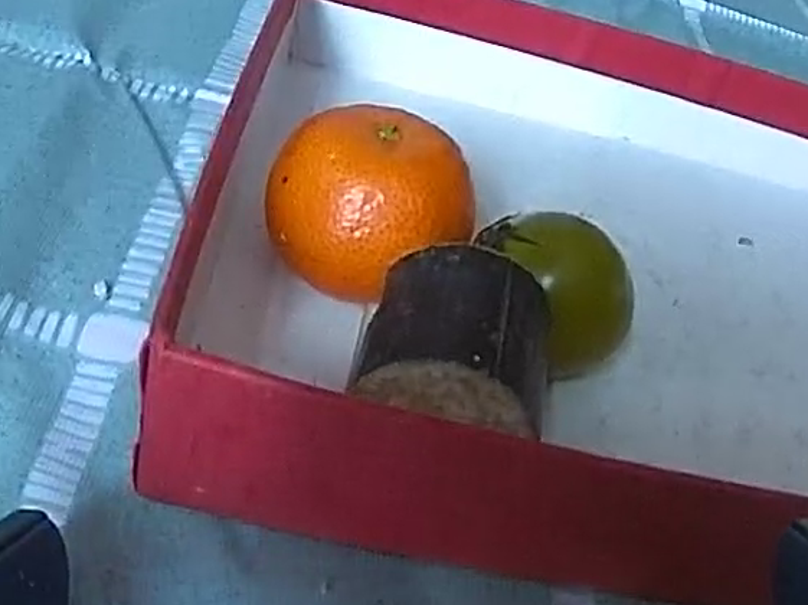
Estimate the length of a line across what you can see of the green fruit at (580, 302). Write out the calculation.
Real size ≈ 3.3 cm
Edges: (529, 214), (610, 355)
Apparent size = sqrt((610 - 529)^2 + (355 - 214)^2) = 163 px
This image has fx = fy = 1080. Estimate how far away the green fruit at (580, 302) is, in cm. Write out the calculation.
Depth = focal length * real size / apparent size = 1080 * 3.3 / 163 = 21.9 cm
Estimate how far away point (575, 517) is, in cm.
16.6
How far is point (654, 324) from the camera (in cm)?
25.0
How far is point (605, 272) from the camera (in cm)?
21.1
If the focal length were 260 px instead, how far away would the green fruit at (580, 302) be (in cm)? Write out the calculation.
Depth = focal length * real size / apparent size = 260 * 3.3 / 163 = 5.3 cm
